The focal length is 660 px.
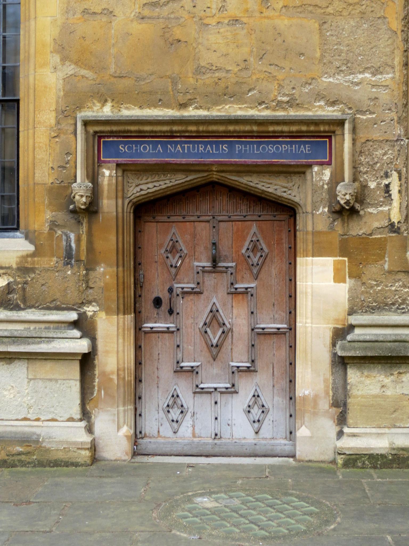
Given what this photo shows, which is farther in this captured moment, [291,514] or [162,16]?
[162,16]

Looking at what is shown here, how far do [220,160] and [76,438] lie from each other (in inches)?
113

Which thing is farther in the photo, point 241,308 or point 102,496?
point 241,308

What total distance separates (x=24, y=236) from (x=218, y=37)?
256 cm

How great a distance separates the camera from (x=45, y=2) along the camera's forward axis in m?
6.08

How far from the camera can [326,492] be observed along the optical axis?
5281 millimetres

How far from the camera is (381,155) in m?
5.99

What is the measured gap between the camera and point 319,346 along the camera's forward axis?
6035 millimetres

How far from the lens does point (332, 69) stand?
19.6ft

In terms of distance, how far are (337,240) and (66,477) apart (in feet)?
10.4

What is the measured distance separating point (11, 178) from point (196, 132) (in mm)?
1878

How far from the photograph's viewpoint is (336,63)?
5.96m

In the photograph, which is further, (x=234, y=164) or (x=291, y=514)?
(x=234, y=164)

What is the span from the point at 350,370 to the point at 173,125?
2745 millimetres

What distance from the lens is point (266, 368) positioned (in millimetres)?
6328

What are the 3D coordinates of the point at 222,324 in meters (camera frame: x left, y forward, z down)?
(-0.18, 6.34, 0.50)

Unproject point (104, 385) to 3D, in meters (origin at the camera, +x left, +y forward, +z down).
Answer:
(0.92, 6.09, 1.04)

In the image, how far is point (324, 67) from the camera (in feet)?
19.6

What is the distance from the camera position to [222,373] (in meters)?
6.36

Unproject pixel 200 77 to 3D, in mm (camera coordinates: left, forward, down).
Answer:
(33, 5992, -1774)

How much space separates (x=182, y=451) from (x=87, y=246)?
7.09ft
